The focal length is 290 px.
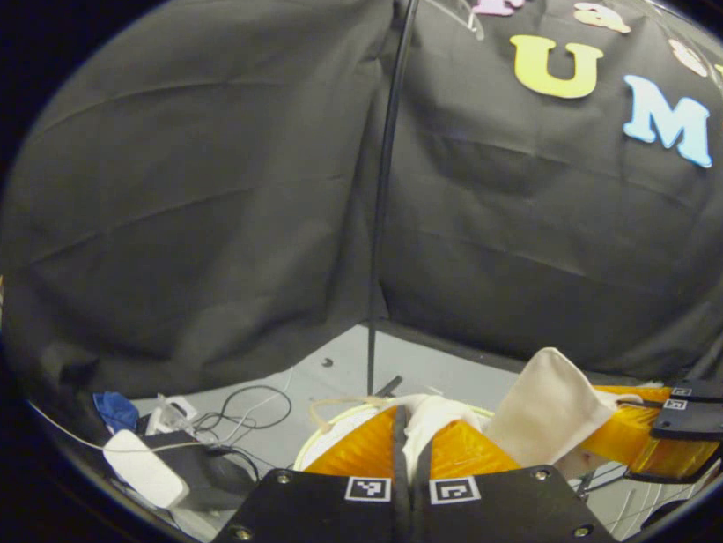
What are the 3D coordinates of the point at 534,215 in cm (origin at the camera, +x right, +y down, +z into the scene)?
(52.3, -20.0, 73.1)

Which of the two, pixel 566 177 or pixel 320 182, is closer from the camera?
pixel 566 177

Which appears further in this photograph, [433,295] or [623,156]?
[433,295]

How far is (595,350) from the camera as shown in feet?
2.64

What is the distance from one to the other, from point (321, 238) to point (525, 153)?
2.518ft

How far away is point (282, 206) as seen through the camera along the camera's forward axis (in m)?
0.87

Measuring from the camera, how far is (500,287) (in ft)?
2.96

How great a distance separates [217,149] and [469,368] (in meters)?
1.24

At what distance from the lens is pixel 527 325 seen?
919mm

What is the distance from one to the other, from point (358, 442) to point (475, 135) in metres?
0.92

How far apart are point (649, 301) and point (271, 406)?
149.5 cm

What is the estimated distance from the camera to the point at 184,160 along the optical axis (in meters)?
0.58

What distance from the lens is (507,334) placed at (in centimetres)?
98.4

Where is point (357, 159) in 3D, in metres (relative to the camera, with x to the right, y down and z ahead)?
(-0.029, -0.467, 0.965)

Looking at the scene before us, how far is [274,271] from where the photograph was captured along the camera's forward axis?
0.95 m

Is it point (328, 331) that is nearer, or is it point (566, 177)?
point (566, 177)

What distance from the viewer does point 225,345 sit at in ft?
3.02
